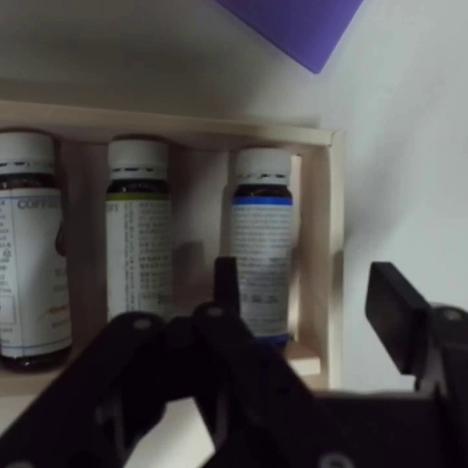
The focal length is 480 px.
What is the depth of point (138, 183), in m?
0.162
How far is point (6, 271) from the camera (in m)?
0.156
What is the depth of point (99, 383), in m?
0.095
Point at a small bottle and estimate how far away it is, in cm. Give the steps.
Pixel: (137, 203)
Edge pixels: (107, 229), (171, 228)
Span in the image = √((171 - 107)² + (229 - 228)²) = 64 px
Physical span ≈ 2.2 cm
Depth = focal length × physical span / span in the image = 480 × 2.2 / 64 = 16.5 cm
